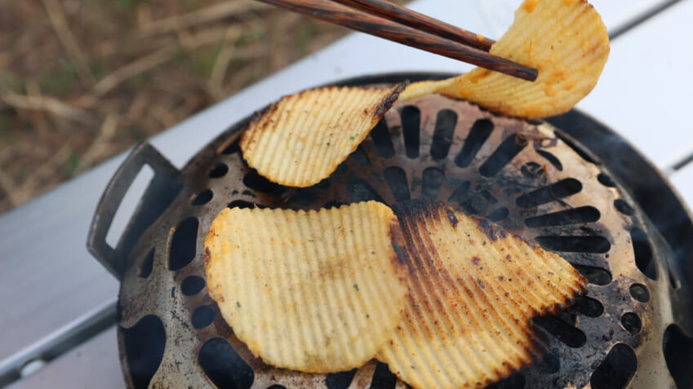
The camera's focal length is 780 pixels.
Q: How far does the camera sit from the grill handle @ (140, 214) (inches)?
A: The camera is 9.7 in from the grill handle @ (140, 214).
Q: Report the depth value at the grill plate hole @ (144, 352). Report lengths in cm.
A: Roughly 23.4 cm from the viewpoint.
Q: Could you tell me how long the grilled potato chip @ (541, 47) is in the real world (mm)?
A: Roughly 57 mm at its longest.
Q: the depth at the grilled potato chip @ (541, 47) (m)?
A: That's 0.207 m.
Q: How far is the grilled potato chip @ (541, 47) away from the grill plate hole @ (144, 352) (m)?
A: Roughly 0.145 m.
